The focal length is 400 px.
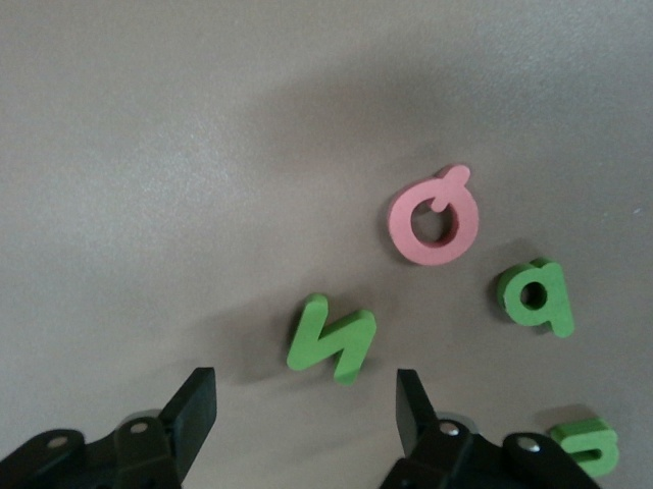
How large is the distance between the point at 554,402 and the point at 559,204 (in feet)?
0.29

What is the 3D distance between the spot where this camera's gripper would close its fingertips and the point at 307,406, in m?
0.01

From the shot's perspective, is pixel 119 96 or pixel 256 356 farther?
pixel 256 356

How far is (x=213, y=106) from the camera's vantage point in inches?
5.69

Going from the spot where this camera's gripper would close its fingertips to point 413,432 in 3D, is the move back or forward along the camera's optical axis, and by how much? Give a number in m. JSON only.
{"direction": "back", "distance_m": 0.043}

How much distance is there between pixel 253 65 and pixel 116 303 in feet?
0.36

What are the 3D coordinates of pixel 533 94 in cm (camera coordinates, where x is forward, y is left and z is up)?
(14.3, -7.4, 5.6)

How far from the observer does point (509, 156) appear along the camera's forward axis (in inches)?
5.83

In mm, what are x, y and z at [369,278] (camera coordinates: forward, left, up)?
(161, -16, -12)

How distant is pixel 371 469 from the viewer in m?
0.18

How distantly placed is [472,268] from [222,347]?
0.359ft

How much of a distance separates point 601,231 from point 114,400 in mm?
218

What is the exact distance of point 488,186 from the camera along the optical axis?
5.94 inches

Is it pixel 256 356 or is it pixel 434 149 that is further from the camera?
pixel 256 356

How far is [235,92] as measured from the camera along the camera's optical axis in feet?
0.47

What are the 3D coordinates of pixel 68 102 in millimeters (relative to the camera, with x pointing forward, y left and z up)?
(144, 96, 54)

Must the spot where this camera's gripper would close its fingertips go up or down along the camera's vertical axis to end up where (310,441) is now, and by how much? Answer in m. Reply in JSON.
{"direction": "down", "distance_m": 0.026}

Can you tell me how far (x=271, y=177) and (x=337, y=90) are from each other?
40mm

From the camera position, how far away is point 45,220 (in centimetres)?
15.5

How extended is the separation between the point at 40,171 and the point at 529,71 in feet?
0.61

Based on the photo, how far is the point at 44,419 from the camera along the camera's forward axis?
17.8 centimetres

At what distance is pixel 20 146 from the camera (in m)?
0.15

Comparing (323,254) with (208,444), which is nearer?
(323,254)

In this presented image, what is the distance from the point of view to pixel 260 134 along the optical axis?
0.15m

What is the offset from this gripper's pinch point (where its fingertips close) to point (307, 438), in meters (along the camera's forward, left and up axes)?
(0.016, 0.000, -0.025)
